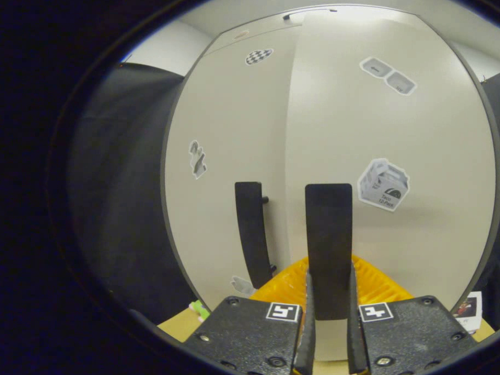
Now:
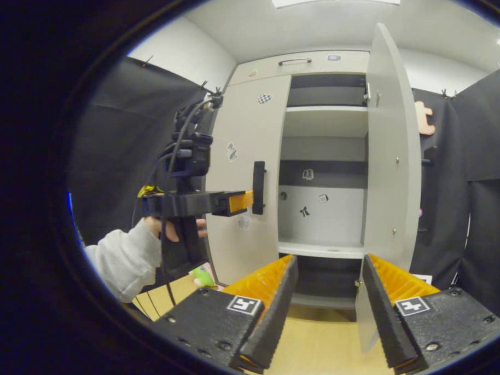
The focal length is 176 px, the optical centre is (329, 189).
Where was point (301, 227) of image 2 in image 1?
hidden
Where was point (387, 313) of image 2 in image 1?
on the gripper
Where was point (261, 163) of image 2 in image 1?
[255, 186]
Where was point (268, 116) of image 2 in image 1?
[265, 79]
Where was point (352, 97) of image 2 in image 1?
hidden
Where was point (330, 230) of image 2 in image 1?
hidden
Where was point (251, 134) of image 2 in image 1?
[232, 119]
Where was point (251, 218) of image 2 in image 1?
hidden
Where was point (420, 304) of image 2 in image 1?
on the gripper
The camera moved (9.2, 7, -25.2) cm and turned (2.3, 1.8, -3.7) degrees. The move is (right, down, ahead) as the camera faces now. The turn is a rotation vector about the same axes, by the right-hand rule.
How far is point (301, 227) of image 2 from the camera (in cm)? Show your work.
In image 1: hidden, so can't triangulate
Depth by eye ≈ 74.6 cm
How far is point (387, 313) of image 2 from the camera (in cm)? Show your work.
In image 1: it moves with the camera, so can't triangulate
Depth by eye ≈ 6.3 cm
